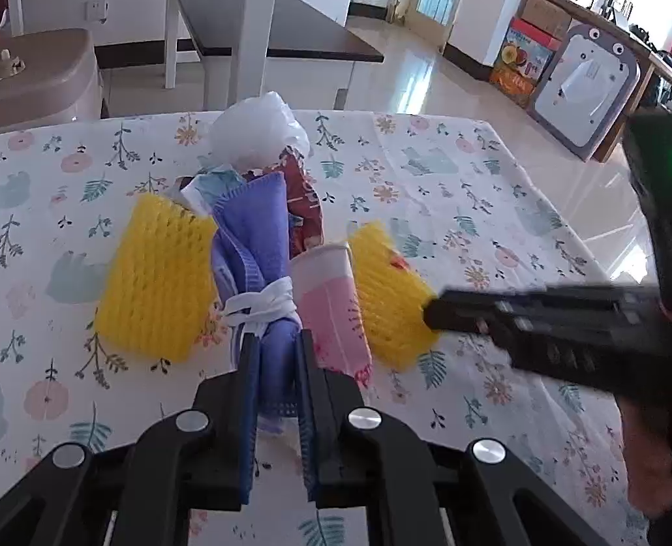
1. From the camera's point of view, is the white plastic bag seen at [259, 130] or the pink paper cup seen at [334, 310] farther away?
In this photo, of the pink paper cup seen at [334, 310] and the white plastic bag seen at [259, 130], the more distant one is the white plastic bag.
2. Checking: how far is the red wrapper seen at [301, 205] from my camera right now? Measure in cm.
The distance between the lens and the red wrapper seen at [301, 205] is 22.4 cm.
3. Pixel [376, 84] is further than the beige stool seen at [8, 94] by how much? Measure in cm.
Seen from the camera, pixel [376, 84] lies further off than the beige stool seen at [8, 94] by about 148.0 cm.
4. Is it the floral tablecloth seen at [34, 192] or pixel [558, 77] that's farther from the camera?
Ranking the floral tablecloth seen at [34, 192] and pixel [558, 77] by depth, the farther comes out as pixel [558, 77].
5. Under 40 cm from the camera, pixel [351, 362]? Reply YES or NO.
YES.
